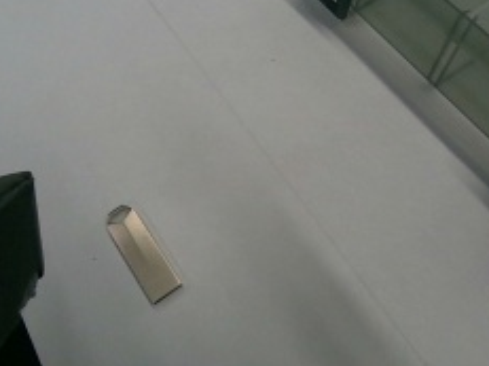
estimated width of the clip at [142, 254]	0.014 meters
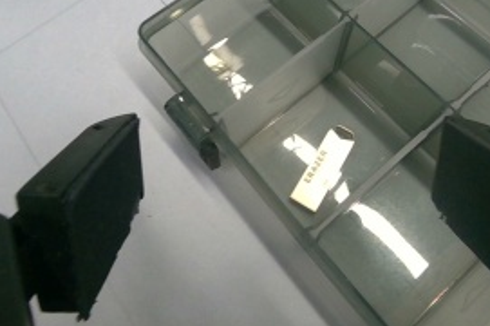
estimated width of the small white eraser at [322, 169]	0.013 meters
